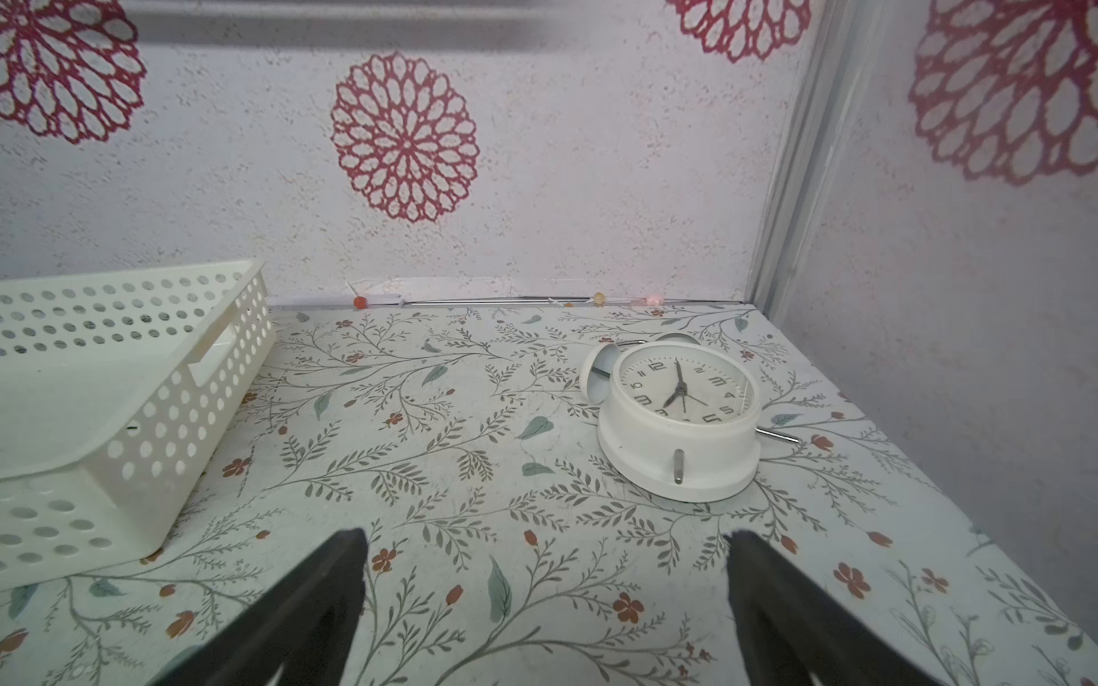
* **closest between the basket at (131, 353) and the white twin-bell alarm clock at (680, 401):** the white twin-bell alarm clock
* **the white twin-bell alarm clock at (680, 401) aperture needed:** 0.11 m
